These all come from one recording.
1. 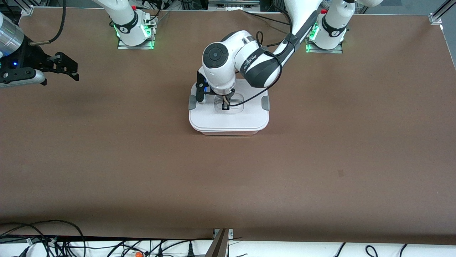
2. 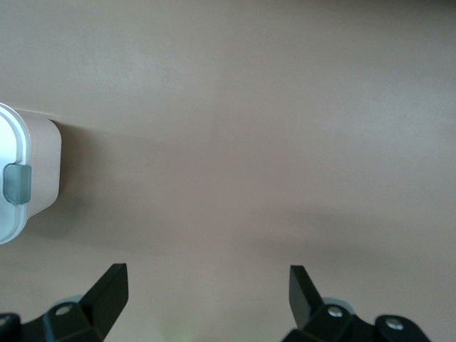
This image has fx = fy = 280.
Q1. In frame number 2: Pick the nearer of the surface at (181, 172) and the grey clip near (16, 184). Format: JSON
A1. {"value": "grey clip near (16, 184)"}

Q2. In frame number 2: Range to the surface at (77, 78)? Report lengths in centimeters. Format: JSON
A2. {"value_cm": 56.2}

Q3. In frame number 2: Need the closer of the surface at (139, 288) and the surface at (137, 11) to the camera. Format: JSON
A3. {"value": "surface at (137, 11)"}

